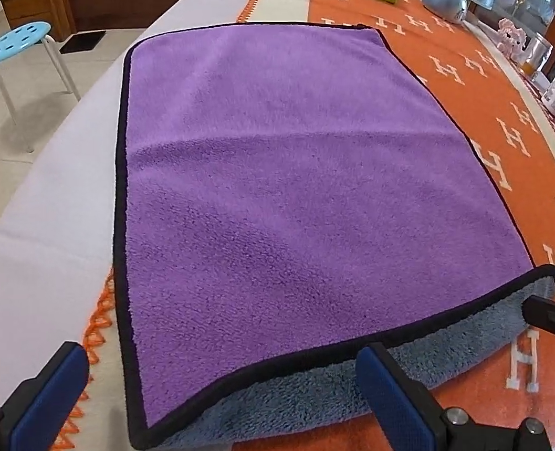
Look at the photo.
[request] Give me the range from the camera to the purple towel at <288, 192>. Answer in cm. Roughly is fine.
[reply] 18
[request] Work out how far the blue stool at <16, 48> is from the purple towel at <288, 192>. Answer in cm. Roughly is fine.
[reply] 124
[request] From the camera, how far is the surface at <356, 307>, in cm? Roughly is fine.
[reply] 16
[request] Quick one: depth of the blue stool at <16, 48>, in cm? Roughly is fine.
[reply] 74
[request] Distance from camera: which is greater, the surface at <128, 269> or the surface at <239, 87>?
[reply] surface at <239, 87>
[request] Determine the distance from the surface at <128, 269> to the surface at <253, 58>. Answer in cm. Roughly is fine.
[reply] 21
